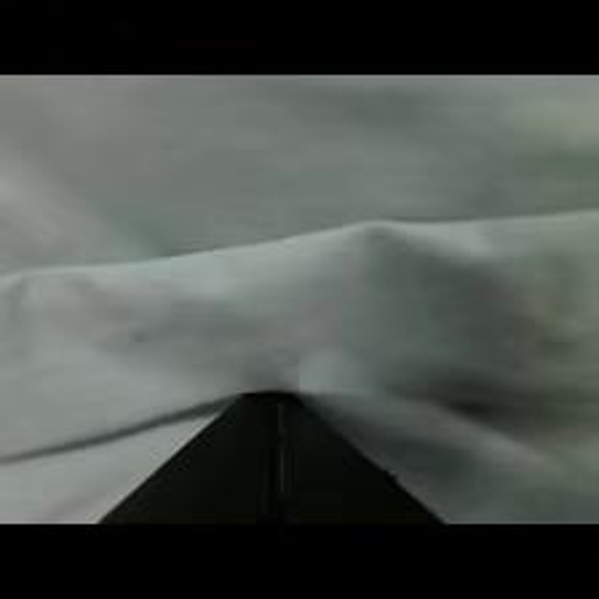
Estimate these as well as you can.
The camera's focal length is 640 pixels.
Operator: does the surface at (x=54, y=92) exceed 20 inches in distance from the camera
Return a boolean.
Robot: false
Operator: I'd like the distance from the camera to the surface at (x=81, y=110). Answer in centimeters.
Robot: Depth: 16.2 centimeters.
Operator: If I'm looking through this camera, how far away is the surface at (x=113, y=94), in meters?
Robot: Its depth is about 0.163 meters.
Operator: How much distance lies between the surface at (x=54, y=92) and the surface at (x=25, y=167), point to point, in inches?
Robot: 0.8 inches or so.
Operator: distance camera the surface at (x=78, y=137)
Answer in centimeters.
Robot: Roughly 16.1 centimeters from the viewpoint.
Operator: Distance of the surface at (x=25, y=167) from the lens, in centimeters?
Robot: That's 15.9 centimeters.
